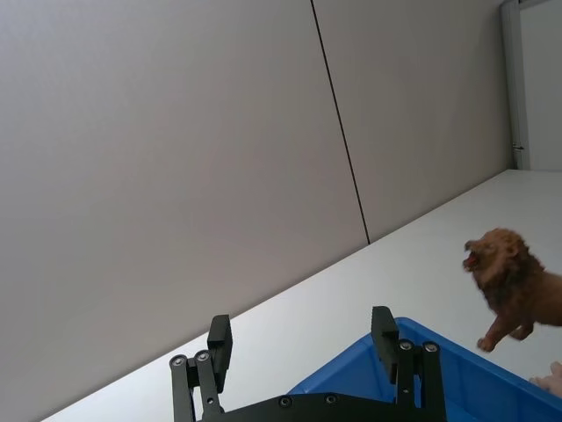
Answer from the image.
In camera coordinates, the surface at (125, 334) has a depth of 46 centimeters.
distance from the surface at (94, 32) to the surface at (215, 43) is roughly 15 centimeters
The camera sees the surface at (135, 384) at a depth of 44 centimeters.
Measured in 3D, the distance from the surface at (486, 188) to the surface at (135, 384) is 74 centimeters.
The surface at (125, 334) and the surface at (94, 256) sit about 12 centimeters from each other.
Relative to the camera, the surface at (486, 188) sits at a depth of 74 centimeters.
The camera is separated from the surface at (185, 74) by 46 centimeters.
